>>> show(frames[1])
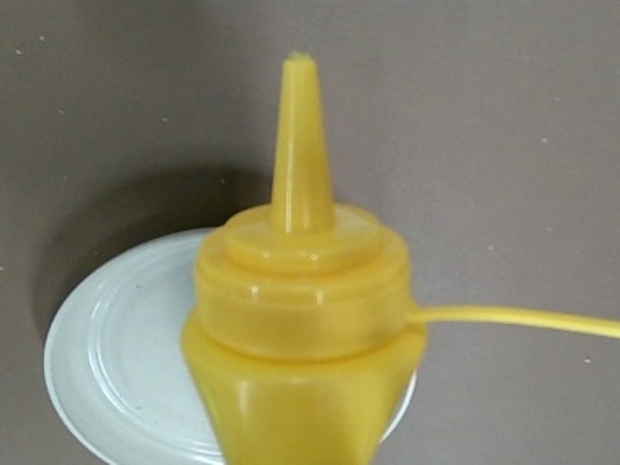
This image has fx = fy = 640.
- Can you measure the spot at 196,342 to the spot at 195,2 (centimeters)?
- In the real scene, the spot at 196,342 and the spot at 195,2 are separated by 20.3 cm, point to point.
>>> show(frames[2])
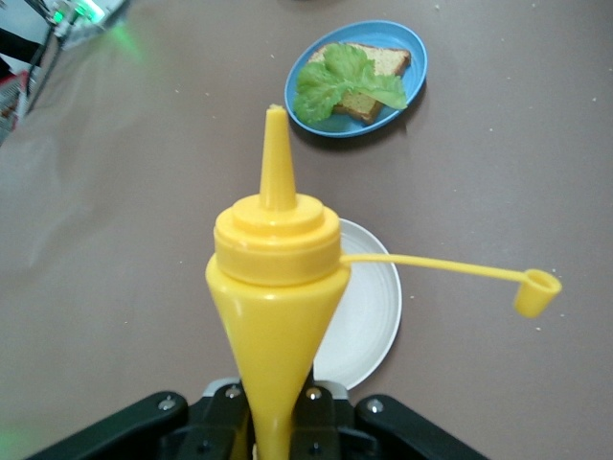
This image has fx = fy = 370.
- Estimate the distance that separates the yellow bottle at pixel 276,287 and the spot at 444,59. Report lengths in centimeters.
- A straight line from the yellow bottle at pixel 276,287 to the spot at 444,59 would be 49.8 cm long.
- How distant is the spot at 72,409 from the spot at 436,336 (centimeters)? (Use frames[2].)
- The spot at 72,409 lies at a distance from the spot at 436,336 of about 46.7 cm.
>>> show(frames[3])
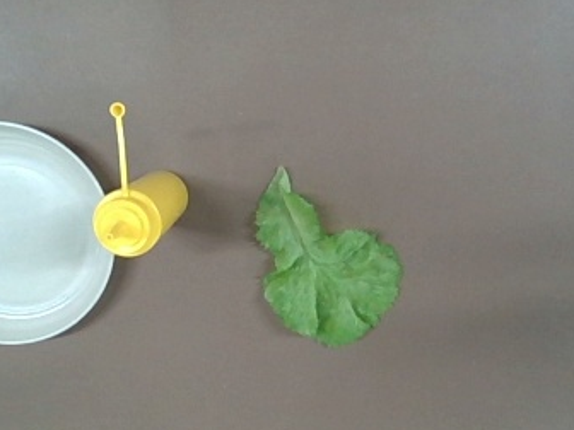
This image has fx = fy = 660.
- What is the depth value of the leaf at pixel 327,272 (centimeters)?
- Seen from the camera, the leaf at pixel 327,272 lies at a depth of 59.5 cm.
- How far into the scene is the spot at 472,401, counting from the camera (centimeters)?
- The spot at 472,401 is at a depth of 62.5 cm.
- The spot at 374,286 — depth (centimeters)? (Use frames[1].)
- Relative to the camera, the spot at 374,286 sits at a depth of 27.8 cm.
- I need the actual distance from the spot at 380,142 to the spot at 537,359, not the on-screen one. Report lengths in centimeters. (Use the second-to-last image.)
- In the real scene, the spot at 380,142 and the spot at 537,359 are separated by 29.5 cm, point to point.
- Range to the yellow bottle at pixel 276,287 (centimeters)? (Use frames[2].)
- Along the camera's viewing axis, the yellow bottle at pixel 276,287 is 10.2 cm out.
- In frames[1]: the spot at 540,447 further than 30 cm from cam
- yep
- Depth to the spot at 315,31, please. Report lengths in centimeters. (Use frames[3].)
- The spot at 315,31 has a depth from the camera of 56.8 cm.
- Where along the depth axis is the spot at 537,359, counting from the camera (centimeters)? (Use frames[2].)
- The estimated depth of the spot at 537,359 from the camera is 32.6 cm.
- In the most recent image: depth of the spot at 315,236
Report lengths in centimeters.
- The scene depth at the spot at 315,236 is 58.7 cm.
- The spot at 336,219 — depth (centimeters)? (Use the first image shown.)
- Along the camera's viewing axis, the spot at 336,219 is 30.9 cm out.
